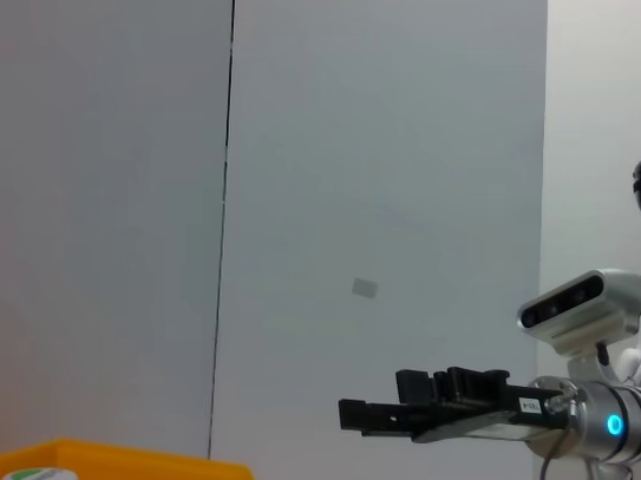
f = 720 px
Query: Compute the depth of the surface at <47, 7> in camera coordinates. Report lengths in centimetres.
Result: 64.0 centimetres
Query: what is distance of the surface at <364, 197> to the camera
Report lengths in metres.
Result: 0.892 metres
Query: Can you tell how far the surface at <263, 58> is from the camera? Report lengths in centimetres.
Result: 94.6 centimetres
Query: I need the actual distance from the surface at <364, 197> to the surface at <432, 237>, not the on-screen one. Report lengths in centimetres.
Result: 9.9 centimetres
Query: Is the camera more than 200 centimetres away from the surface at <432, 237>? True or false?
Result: false
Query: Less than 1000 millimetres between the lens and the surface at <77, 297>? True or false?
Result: true
